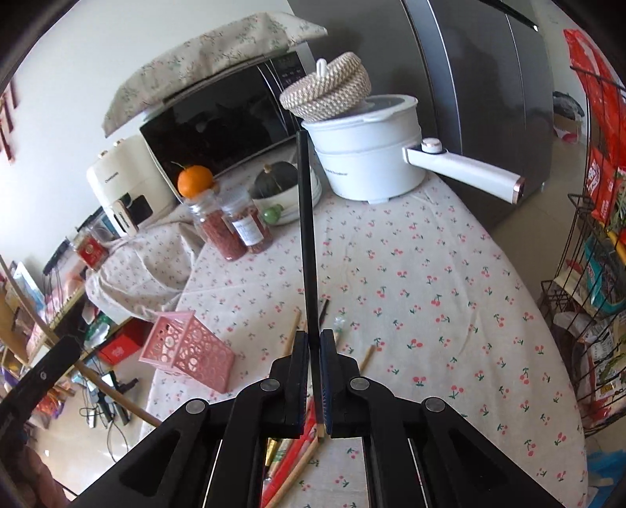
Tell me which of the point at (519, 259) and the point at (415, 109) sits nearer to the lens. the point at (415, 109)
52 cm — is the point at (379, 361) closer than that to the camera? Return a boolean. true
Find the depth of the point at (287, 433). 5.9 cm
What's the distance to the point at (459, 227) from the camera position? 34.3 cm
